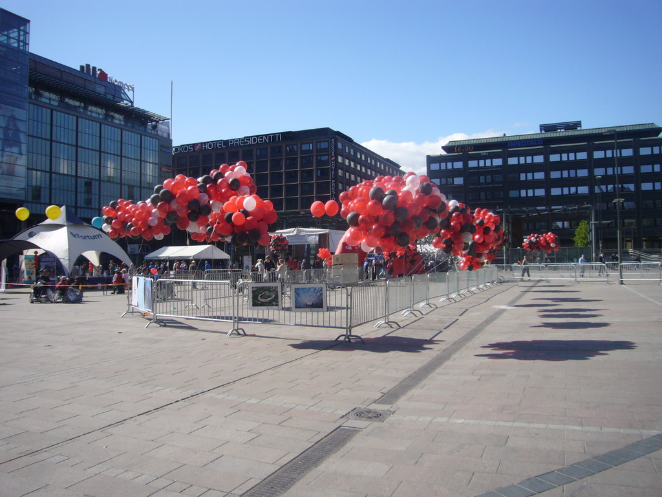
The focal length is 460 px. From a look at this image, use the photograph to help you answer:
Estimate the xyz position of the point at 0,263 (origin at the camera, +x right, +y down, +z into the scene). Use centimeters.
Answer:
(-2038, 90, 2828)

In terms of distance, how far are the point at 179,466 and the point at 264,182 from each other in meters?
75.3

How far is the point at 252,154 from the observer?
7831 cm

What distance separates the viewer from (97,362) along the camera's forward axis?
7.97m

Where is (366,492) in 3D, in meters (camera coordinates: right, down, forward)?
(0.26, 1.82, 3.42)

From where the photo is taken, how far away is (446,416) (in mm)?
5078

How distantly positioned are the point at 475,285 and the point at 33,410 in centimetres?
2037

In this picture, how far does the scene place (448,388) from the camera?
20.3 feet

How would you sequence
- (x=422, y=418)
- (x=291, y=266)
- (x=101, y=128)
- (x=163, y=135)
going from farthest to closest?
(x=163, y=135), (x=101, y=128), (x=291, y=266), (x=422, y=418)

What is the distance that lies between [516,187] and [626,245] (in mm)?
18122

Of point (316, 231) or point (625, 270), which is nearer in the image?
point (625, 270)

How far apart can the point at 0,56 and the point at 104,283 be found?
2932 centimetres

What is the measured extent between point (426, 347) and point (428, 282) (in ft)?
22.3

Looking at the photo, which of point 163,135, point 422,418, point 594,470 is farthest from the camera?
point 163,135

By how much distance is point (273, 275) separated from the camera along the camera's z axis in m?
17.8

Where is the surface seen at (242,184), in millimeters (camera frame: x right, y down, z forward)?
(-2897, -2090, 15031)

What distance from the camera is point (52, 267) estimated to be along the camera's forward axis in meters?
28.6

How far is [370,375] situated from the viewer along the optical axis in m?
7.04

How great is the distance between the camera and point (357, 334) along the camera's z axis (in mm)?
10781

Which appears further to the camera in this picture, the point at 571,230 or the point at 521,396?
the point at 571,230

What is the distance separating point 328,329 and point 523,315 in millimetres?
6406

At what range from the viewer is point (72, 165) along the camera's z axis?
171 ft

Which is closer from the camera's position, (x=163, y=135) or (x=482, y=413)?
(x=482, y=413)
